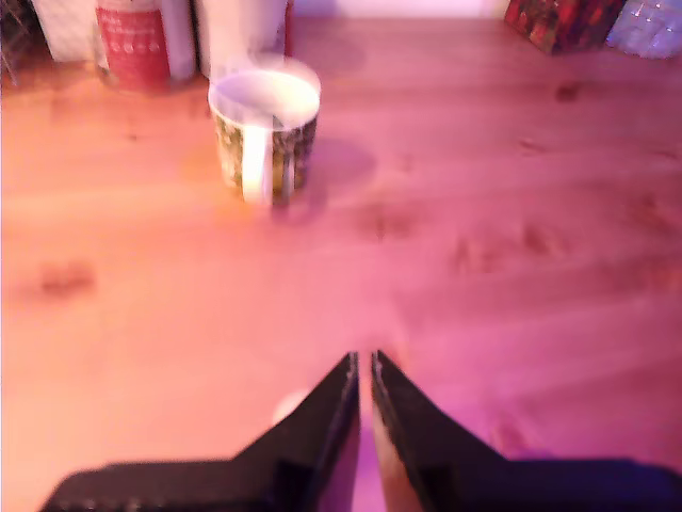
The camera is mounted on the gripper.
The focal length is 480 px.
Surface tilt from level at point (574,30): 85°
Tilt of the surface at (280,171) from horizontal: 87°
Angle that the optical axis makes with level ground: 48°
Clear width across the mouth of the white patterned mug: 7.7 centimetres
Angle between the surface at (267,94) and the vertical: 13°
